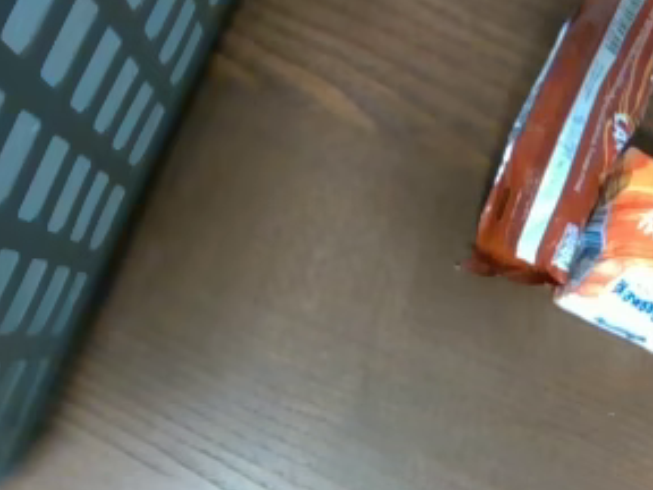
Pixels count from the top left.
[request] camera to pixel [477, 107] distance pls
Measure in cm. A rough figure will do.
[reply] about 35 cm
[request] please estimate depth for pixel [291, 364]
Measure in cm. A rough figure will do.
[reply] about 33 cm
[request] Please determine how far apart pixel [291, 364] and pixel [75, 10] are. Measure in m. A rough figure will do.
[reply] about 0.18 m
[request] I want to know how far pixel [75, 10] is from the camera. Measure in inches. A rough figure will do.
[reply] about 8 in
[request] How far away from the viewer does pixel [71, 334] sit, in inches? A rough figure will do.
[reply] about 13 in
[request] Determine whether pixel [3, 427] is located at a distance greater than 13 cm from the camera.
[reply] yes
